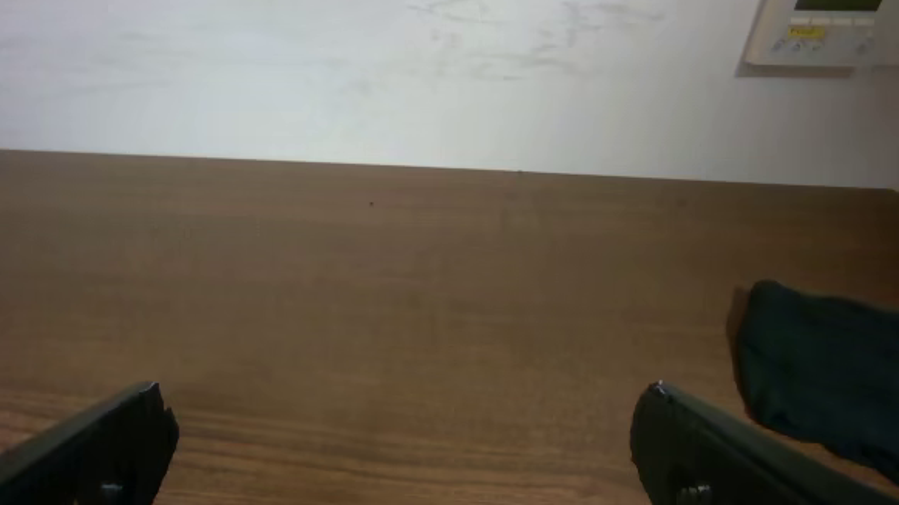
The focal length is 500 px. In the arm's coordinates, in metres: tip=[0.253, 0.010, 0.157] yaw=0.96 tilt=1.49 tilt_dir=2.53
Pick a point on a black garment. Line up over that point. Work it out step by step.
Black garment: pixel (817, 342)
Going straight down, the gripper lands: below the picture
Gap right in the picture ~ 0.296 m
Gap up in the picture ~ 0.200 m
Picture right, in the arm's axes = (cos(yaw), sin(yaw)) = (cos(0.96), sin(0.96)) = (0.574, 0.819)
Picture up, in the arm's axes = (-sin(yaw), cos(yaw)) = (-0.819, 0.574)
Move = gap right * picture right + gap up * picture up = 0.296 * (0.574, 0.819) + 0.200 * (-0.819, 0.574) = (0.006, 0.357) m
New position = tip + move = (0.253, 0.010) + (0.006, 0.357) = (0.259, 0.367) m
Length of the move = sqrt(0.006**2 + 0.357**2) = 0.357 m
Lined up already (within 0.02 m)? 0.357 >= 0.02, so no
